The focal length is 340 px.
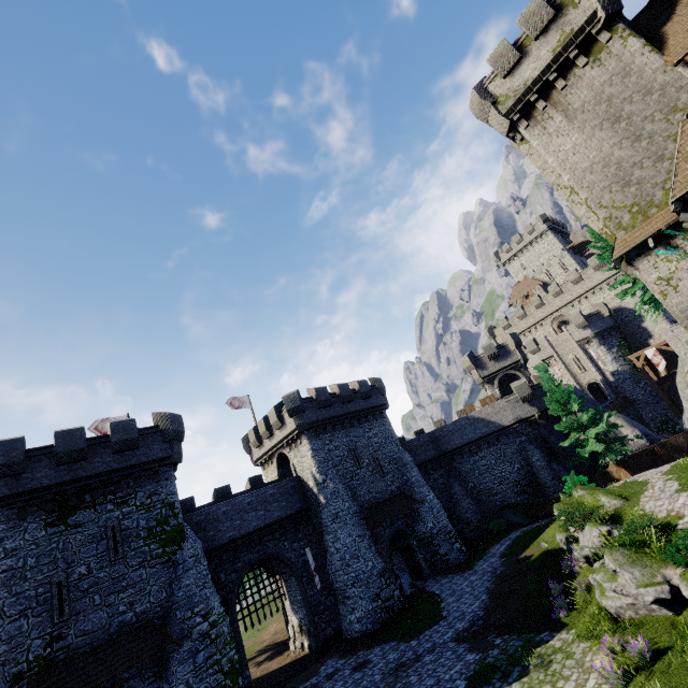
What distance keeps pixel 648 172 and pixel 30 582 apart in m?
35.6

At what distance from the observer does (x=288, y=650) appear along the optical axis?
1029 inches

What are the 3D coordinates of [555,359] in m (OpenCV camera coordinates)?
(30.07, 2.22, 48.97)

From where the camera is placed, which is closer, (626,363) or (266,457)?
(266,457)

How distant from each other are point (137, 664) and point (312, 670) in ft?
32.7

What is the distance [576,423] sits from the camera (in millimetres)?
28203

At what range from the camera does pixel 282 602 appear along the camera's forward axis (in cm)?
2647

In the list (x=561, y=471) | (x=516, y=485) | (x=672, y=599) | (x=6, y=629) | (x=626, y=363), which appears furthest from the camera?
(x=626, y=363)

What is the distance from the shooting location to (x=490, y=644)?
583 inches

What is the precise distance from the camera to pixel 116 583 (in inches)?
694

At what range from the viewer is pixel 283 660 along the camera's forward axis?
24797mm

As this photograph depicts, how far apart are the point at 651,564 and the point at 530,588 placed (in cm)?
958

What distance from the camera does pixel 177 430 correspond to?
73.7ft

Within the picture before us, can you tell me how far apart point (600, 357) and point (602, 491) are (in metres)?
32.3

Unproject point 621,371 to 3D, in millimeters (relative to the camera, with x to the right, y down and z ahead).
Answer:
(35291, 3481, 43688)

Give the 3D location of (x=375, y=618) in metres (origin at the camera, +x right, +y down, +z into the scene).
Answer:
(2.09, 18.08, 22.64)

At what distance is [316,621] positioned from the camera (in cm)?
2447

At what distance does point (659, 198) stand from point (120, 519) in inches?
1280

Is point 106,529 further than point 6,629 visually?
Yes

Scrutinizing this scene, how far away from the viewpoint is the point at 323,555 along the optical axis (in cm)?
2712

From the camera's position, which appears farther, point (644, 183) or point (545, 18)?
point (545, 18)

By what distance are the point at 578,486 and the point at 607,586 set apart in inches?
496

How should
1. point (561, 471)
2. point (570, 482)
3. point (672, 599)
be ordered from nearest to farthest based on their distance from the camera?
point (672, 599) < point (570, 482) < point (561, 471)
